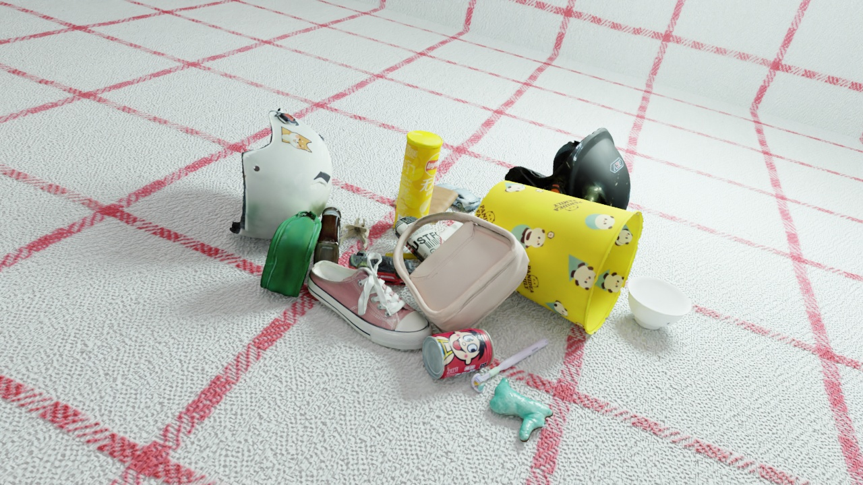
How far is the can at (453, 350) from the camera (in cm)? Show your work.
Edges: (422, 359), (492, 344)
Real span ≈ 10.9 cm
Span in the image = √((492 - 422)² + (359 - 344)²) = 72 px
Focal length ≈ 620 px
Distance = focal length · real span / span in the image = 620 · 10.9 / 72 = 93.9 cm
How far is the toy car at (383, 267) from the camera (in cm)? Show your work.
Edges: (349, 260), (419, 264)
Real span ≈ 12.8 cm
Span in the image = √((419 - 349)² + (264 - 260)²) = 70 px
Distance = focal length · real span / span in the image = 620 · 12.8 / 70 = 113.4 cm
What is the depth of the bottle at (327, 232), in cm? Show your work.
Edges: (331, 206), (325, 260)
Real span ≈ 10.2 cm
Span in the image = √((331 - 325)² + (260 - 206)²) = 54 px
Distance = focal length · real span / span in the image = 620 · 10.2 / 54 = 117.1 cm
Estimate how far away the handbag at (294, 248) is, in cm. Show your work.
Edges: (304, 211), (279, 293)
Real span ≈ 14.5 cm
Span in the image = √((304 - 279)² + (293 - 211)²) = 86 px
Distance = focal length · real span / span in the image = 620 · 14.5 / 86 = 104.5 cm
